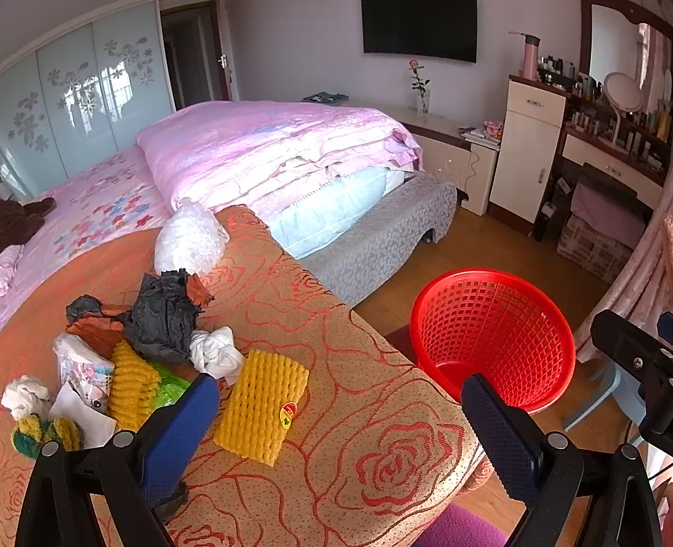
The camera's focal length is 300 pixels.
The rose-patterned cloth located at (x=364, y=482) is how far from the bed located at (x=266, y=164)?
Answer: Around 28.7 inches.
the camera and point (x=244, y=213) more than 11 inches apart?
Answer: Yes.
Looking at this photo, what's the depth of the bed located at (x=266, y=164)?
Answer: Around 28.5 inches.
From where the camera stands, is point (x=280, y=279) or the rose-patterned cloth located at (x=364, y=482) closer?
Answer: The rose-patterned cloth located at (x=364, y=482).
